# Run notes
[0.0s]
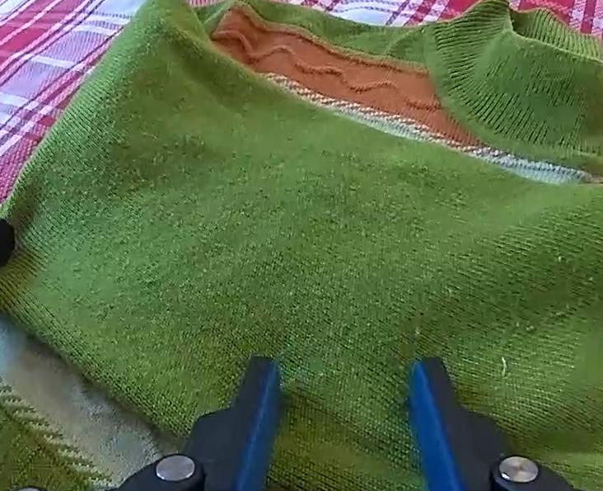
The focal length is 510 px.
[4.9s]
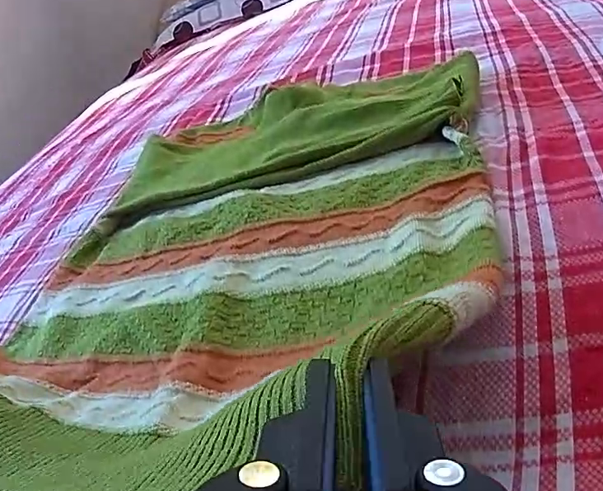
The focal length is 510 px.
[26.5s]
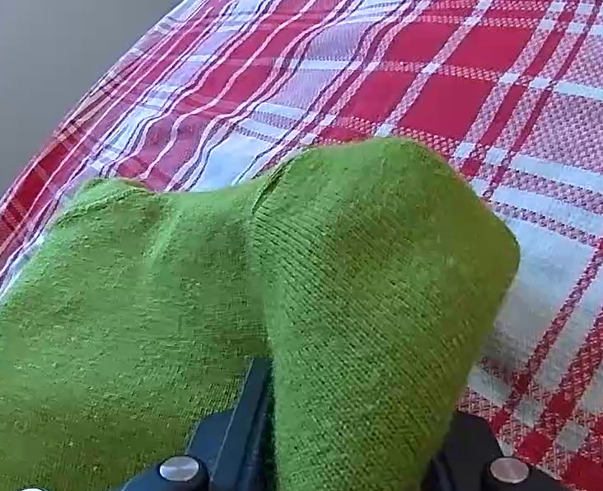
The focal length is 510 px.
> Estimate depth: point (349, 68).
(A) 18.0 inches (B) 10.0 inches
(B) 10.0 inches
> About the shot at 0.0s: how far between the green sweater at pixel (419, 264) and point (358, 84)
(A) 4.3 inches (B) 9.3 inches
(A) 4.3 inches
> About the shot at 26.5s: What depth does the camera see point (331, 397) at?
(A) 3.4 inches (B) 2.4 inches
(A) 3.4 inches
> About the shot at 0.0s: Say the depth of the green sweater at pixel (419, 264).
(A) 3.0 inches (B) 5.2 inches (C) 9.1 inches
(B) 5.2 inches
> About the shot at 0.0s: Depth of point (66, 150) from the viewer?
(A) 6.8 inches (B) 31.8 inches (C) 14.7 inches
(A) 6.8 inches
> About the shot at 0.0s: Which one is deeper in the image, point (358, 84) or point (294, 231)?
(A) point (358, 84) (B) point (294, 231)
(A) point (358, 84)
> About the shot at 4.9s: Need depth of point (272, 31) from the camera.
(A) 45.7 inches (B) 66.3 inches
(A) 45.7 inches
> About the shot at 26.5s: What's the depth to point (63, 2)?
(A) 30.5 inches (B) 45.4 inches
(B) 45.4 inches
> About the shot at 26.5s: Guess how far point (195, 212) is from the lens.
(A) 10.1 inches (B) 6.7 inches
(B) 6.7 inches
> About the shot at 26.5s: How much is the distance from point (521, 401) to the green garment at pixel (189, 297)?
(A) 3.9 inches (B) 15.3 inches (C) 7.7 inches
(A) 3.9 inches
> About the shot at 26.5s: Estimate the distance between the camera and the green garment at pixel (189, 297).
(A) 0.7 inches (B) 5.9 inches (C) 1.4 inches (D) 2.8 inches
(B) 5.9 inches
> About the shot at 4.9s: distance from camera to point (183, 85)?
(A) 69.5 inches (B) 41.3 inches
(B) 41.3 inches
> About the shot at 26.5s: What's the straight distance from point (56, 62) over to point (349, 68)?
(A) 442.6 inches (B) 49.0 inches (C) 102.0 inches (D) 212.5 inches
(B) 49.0 inches
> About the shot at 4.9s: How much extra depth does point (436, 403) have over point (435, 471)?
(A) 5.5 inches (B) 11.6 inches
(A) 5.5 inches
